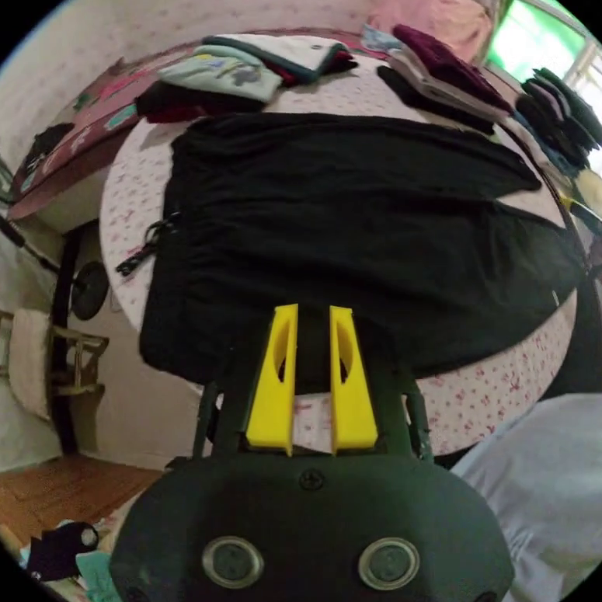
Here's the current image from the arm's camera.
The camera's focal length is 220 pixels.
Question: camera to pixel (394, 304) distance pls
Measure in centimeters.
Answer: Approximately 24.3 centimeters.

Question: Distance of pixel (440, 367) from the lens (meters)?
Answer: Approximately 0.228 meters.

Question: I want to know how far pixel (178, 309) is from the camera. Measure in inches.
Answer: Approximately 8.8 inches.

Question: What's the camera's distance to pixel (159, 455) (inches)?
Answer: Approximately 31.9 inches.

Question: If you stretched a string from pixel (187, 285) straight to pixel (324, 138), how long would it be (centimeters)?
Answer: Approximately 32.4 centimeters.

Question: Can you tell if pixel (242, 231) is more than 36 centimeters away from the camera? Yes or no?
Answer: No.

